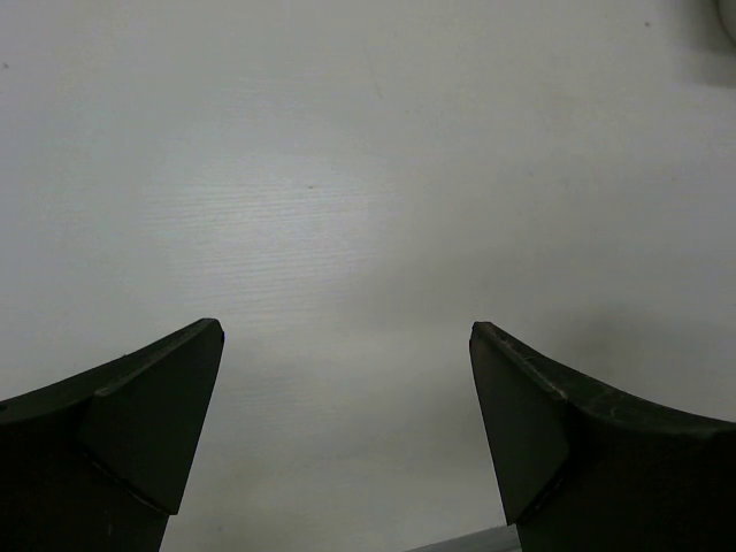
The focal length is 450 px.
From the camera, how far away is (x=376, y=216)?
37.8 centimetres

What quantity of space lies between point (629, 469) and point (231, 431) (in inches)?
12.05

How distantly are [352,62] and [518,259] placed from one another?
8.97 inches

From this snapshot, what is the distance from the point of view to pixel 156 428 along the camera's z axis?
10.6 centimetres

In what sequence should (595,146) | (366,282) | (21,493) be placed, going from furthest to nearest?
1. (595,146)
2. (366,282)
3. (21,493)

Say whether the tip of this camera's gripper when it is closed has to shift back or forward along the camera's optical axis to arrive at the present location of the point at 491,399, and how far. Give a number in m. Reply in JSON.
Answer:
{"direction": "back", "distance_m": 0.023}

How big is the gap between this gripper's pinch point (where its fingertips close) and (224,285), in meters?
0.212

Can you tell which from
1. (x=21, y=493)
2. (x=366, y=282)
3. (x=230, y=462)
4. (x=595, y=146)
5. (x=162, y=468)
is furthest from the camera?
(x=595, y=146)

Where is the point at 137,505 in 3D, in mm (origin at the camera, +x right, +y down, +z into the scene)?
(-48, 49, 97)

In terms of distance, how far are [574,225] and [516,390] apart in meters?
0.375

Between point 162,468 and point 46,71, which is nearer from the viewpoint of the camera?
point 162,468

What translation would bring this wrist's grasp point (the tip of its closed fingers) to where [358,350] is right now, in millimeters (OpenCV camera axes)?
(5, 39, 209)

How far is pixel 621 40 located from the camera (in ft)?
1.573

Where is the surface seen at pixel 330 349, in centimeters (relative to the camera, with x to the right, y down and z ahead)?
(-2.2, 5.3, 35.3)

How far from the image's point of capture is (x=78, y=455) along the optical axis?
7.8 centimetres

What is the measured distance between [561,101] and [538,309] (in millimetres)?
213

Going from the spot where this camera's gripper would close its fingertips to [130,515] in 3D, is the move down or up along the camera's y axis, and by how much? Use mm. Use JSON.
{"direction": "down", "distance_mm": 33}

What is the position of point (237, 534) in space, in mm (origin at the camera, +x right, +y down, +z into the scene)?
(-86, 180, 317)

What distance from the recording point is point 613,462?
0.212ft

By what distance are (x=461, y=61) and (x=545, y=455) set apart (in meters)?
0.415

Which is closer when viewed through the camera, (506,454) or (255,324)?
(506,454)

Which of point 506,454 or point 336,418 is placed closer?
point 506,454

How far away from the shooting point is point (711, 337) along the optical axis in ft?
1.501

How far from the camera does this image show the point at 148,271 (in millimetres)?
326

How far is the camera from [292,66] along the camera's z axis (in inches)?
14.83

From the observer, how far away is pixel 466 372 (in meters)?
0.379

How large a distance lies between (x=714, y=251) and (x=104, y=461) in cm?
58.1
